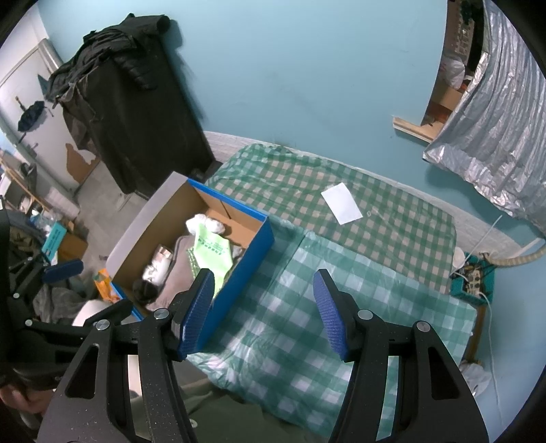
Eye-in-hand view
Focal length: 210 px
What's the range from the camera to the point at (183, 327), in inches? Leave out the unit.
2.9
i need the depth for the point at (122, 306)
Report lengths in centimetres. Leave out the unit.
13.2
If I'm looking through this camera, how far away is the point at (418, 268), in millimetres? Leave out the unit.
657
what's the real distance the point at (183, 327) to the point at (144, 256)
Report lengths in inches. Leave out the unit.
16.5
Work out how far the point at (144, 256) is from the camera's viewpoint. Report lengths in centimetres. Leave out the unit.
41.7
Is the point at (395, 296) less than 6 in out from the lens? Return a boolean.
false
